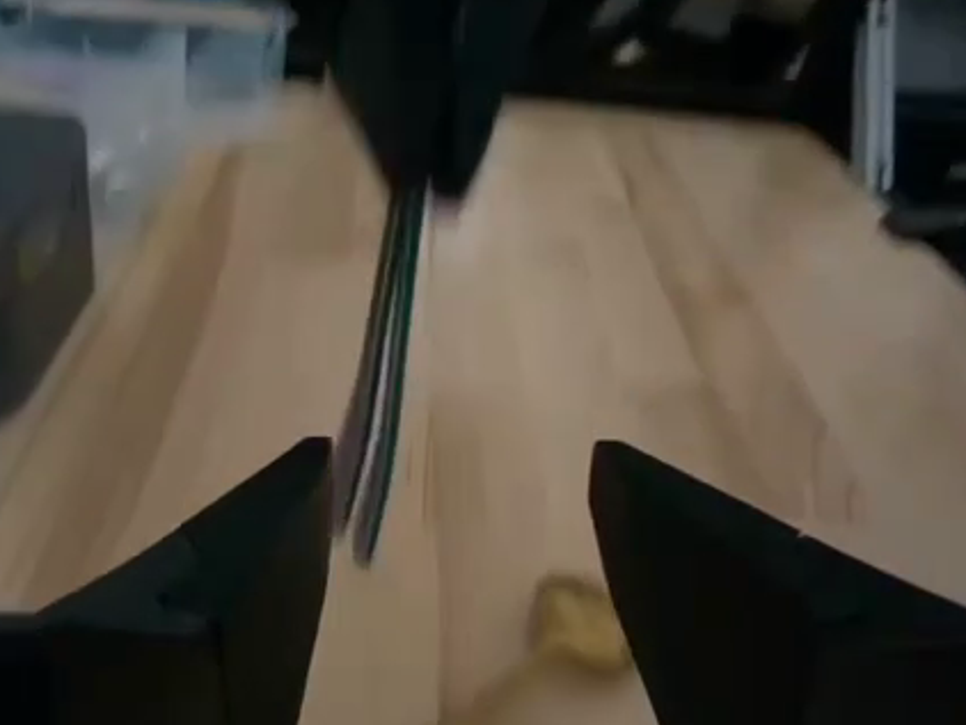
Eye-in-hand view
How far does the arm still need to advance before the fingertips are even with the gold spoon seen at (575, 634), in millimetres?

101 millimeters

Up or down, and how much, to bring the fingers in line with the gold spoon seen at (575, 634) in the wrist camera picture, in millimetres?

down 116 millimeters

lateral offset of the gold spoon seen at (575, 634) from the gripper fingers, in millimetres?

right 46 millimeters

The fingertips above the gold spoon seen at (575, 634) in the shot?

yes

